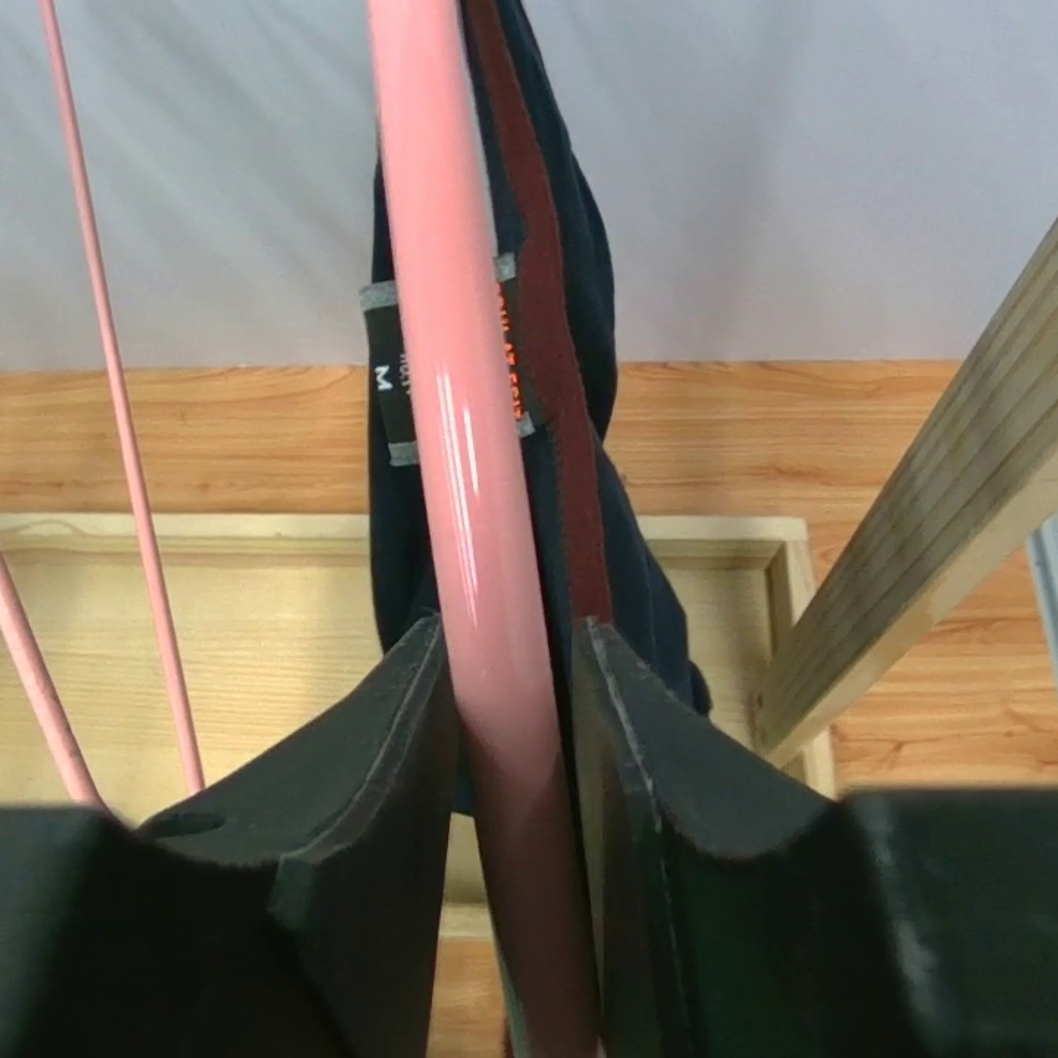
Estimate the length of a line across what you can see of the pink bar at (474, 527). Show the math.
Physical size ~ 1.4 cm
Opposite edges: (431, 534), (530, 520)
Apparent size = sqrt((530 - 431)**2 + (534 - 520)**2) = 100 px
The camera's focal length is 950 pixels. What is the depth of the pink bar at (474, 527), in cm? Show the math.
Depth = focal length * physical size / apparent size = 950 * 1.4 / 100 = 13.3 cm
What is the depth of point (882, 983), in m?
0.03
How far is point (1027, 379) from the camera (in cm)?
22.4
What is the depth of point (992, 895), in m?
0.03
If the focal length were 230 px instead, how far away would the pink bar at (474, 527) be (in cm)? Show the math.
Depth = focal length * physical size / apparent size = 230 * 1.4 / 100 = 3.2 cm
